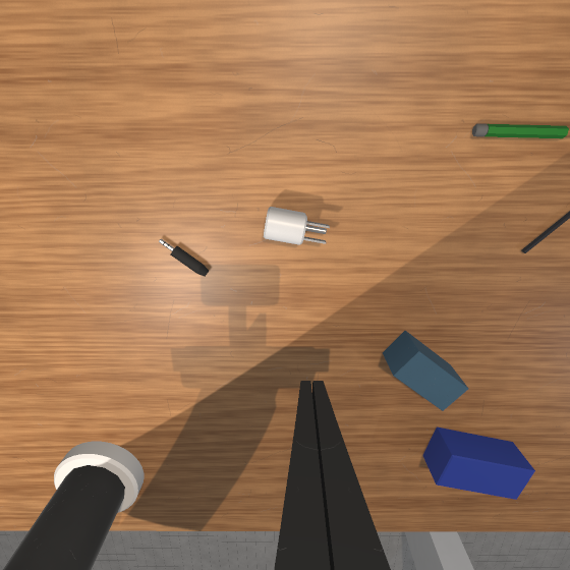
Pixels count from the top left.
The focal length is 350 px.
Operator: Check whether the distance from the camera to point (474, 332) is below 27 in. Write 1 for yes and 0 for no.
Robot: 1
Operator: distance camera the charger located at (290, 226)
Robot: 10.5 in.
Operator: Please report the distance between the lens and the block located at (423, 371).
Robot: 11.9 in.
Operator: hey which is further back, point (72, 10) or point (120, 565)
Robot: Point (120, 565).
